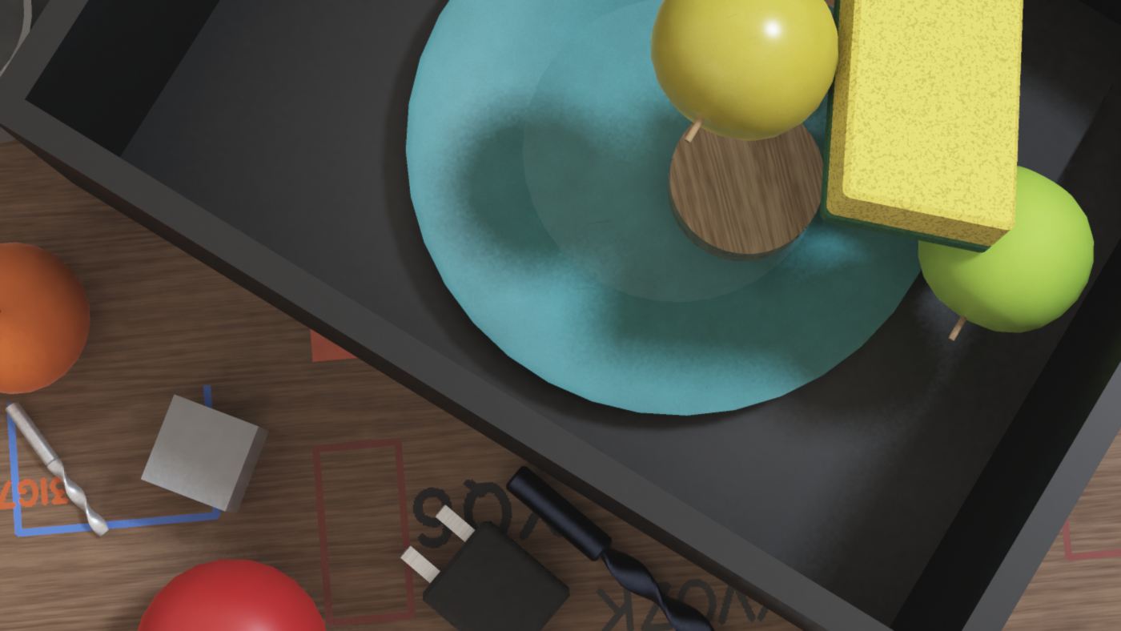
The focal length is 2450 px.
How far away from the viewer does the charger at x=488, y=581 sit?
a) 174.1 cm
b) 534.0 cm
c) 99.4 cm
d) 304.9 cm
c)
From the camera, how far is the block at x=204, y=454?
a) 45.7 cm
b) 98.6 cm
b)
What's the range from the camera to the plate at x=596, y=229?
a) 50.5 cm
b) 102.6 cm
b)
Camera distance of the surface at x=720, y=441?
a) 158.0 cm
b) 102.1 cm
b)
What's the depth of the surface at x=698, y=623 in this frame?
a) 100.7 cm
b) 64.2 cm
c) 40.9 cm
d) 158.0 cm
a)
